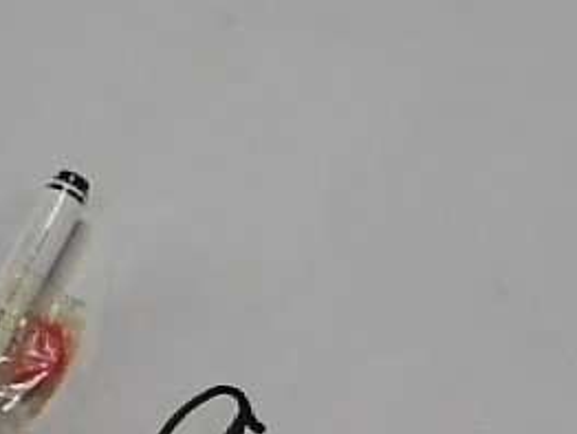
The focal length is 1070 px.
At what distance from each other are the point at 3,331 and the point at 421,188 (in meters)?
0.156

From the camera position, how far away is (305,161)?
0.389 metres

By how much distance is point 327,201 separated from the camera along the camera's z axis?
1.235 ft

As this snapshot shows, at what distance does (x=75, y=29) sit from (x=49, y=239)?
0.110 metres

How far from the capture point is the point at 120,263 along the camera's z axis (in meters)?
0.387

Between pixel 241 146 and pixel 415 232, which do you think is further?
pixel 241 146

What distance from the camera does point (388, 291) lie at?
35.0 cm

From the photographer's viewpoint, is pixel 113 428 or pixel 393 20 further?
pixel 393 20

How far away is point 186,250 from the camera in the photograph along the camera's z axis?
15.05 inches

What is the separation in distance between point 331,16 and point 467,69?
6.3 cm

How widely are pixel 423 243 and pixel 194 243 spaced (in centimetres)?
8.2

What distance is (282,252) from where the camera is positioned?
370 mm

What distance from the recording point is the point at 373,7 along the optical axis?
1.373 feet

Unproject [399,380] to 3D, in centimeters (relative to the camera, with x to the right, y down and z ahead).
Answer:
(3.4, 5.0, 33.2)

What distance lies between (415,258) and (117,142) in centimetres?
13.4

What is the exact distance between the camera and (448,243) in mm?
353

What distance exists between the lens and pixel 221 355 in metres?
0.354

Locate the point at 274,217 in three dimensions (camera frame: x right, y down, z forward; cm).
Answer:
(-0.5, 0.0, 37.9)

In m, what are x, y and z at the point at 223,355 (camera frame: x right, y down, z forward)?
(-0.021, 0.046, 0.354)

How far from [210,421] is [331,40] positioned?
6.17 inches
